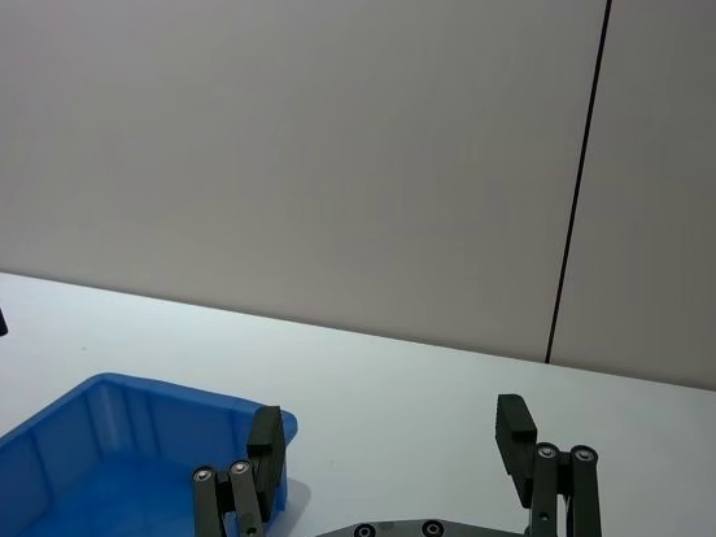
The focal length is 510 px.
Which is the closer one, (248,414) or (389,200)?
(248,414)

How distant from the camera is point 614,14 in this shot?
441 millimetres

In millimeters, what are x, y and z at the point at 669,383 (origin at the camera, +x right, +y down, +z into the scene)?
(339, 125, 536)

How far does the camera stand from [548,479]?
132mm

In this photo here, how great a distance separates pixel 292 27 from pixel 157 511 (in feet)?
1.526

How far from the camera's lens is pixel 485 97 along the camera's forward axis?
0.499 metres

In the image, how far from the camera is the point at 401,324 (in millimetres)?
613

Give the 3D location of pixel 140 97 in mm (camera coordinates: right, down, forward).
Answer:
(-254, -199, 609)

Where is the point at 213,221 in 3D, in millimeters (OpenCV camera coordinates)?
(-178, -58, 640)

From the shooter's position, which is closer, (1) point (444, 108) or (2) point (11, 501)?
(2) point (11, 501)

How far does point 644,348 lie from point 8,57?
815mm

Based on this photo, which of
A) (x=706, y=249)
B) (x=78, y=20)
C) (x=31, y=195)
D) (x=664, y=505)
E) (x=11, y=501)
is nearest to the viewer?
(x=11, y=501)

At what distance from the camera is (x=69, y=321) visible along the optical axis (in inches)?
25.05

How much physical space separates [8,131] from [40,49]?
129 millimetres

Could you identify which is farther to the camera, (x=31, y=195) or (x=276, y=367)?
(x=31, y=195)

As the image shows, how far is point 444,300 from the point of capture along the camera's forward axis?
0.584m

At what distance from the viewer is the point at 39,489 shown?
13.96 inches

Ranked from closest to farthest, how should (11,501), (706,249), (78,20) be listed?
1. (11,501)
2. (706,249)
3. (78,20)

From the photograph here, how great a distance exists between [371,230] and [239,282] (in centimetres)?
19.6

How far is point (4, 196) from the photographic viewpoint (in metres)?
0.729

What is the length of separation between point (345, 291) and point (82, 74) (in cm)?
40.4

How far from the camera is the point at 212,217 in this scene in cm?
63.9

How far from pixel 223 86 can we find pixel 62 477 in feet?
1.365
